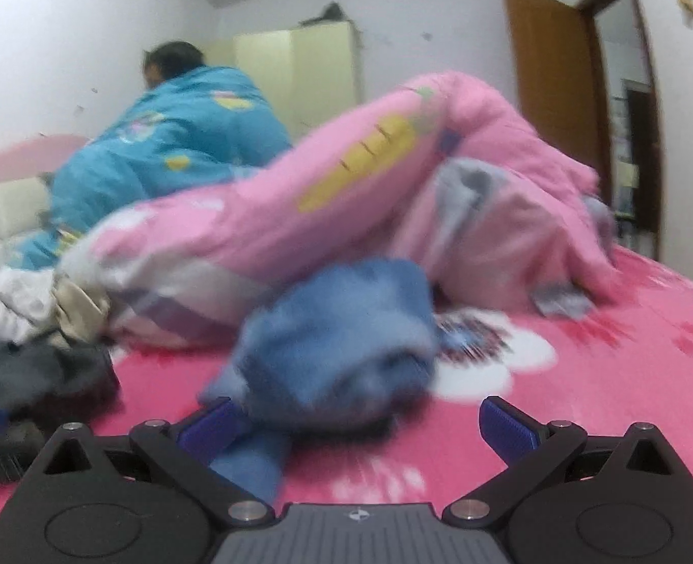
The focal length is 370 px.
**how much deeper in the frame is the spot at column 294, row 86 than the spot at column 317, row 189
A rough figure will do. Reply in plain English.**
By about 148 centimeters.

**Distance, the spot at column 584, row 29 to the spot at column 271, row 46? A rough figure will do. Reply in plain English.**
Just about 204 centimeters.

**Of the two, the spot at column 631, row 156 and the spot at column 637, row 378, which one is farther back? Reply in plain English.**
It's the spot at column 631, row 156.

**Depth of the spot at column 271, row 46 minus depth of the spot at column 60, row 393? A rough figure will do. Reply in plain English.**
My estimate is 159 centimeters.

**how far away is the spot at column 584, row 29 from the camera in this shot
A rough figure will do. Reply in plain English.**
It's about 179 centimeters away.

